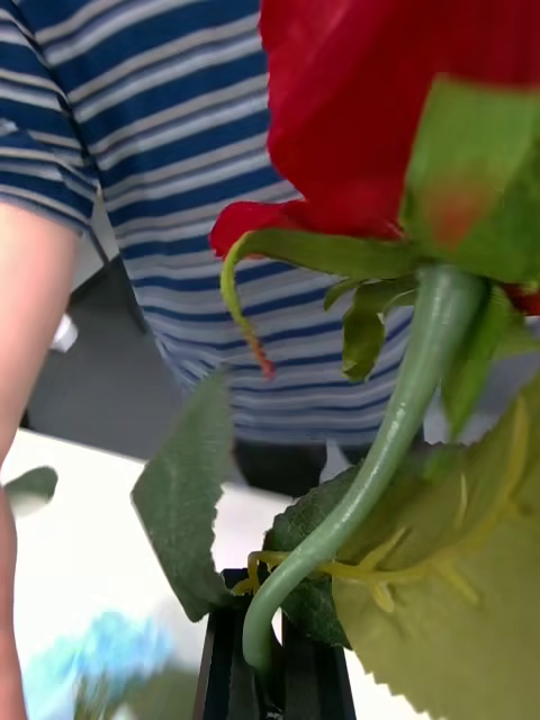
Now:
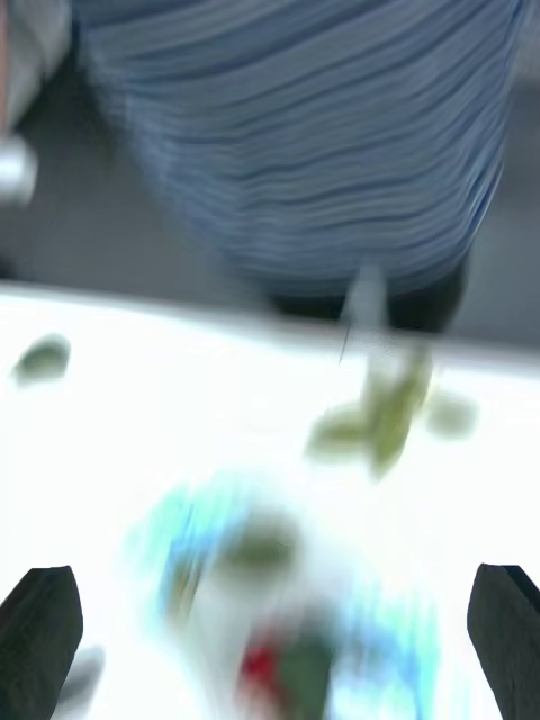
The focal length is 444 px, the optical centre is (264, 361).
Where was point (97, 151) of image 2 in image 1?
[132, 324]
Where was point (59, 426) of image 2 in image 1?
[23, 552]
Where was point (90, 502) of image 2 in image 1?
[28, 633]
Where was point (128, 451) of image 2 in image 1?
[80, 584]
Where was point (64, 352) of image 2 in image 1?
[50, 483]
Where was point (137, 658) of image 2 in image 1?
out of view
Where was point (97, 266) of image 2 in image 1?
[106, 420]
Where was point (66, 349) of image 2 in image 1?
[53, 481]
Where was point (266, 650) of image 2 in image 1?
out of view
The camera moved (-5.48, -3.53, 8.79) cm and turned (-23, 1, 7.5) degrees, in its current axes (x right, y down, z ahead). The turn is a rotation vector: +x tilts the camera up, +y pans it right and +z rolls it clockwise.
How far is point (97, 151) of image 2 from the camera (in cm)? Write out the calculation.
In image 1: (132, 324)
Lens distortion: small
Corrected for the turn = (132, 324) rotated by (23, -1, -7.5) degrees = (91, 149)
Disparity in x = 91 - 97 = -6 px, too small to triangulate
Estimated depth: about 203.2 cm
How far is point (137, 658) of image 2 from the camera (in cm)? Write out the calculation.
In image 1: out of view, so can't triangulate
Estimated depth: about 42.8 cm
